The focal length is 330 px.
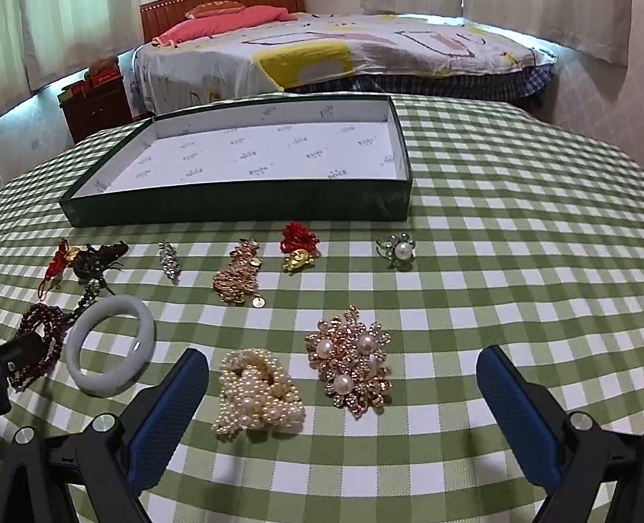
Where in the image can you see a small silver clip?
(168, 259)

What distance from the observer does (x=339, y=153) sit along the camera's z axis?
0.320 metres

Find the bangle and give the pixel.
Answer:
(110, 346)

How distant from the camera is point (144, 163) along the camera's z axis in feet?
1.177

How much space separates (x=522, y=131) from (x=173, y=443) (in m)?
0.488

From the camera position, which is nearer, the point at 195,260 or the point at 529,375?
the point at 529,375

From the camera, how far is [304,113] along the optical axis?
1.262 feet

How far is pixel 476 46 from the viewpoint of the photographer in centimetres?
93.0

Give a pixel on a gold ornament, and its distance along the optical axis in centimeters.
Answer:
(238, 273), 20.1 centimeters

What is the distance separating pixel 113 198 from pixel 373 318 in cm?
23.3

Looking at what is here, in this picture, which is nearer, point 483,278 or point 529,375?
point 529,375

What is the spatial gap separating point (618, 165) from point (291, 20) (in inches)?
88.88

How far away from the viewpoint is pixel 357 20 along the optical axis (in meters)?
1.290

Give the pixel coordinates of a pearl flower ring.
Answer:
(398, 251)

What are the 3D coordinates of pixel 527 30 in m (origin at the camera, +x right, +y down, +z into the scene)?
(0.927, -1.069, 1.025)

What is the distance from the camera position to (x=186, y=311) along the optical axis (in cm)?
19.0

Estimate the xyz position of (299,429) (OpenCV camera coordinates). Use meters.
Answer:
(-0.011, 0.075, 0.136)

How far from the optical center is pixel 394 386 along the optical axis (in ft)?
0.483

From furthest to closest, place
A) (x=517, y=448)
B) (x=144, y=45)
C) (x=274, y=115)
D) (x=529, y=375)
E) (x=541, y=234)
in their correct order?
(x=144, y=45), (x=274, y=115), (x=541, y=234), (x=529, y=375), (x=517, y=448)

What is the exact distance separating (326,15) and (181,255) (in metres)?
2.531

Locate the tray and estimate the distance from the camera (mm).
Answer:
(243, 208), 242 mm

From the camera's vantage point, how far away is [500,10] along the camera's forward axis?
42.59 inches
